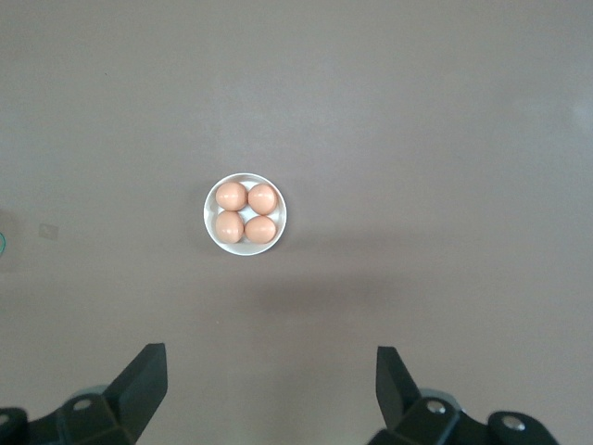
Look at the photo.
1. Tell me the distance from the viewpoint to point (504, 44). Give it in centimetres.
Looks like 52.9cm.
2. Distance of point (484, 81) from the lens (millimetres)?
It's 536mm away.
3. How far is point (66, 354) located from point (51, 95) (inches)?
I get 16.4in.
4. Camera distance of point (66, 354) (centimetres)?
Approximately 59.2cm.
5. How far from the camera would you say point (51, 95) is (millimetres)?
About 535mm from the camera.
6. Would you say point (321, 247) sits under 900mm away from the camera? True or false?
True
